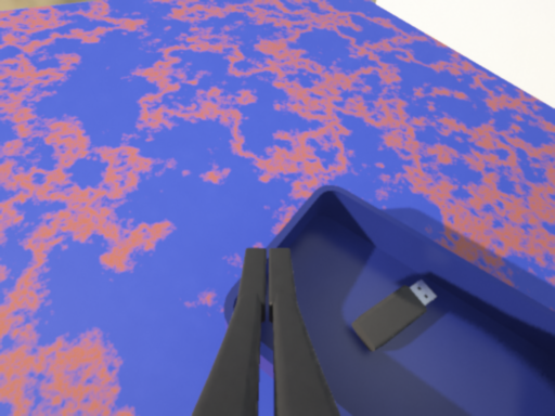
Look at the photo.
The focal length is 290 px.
- depth of the USB stick near <392, 314> (inches): 6.1
- the tray near <439, 354> camera distance (inches): 6.1
- farther from camera (pixel <276, 39> vs pixel <281, 130>): pixel <276, 39>
- pixel <125, 82> depth (inches): 10.4
- front-most of pixel <338, 249>, pixel <298, 335>: pixel <298, 335>
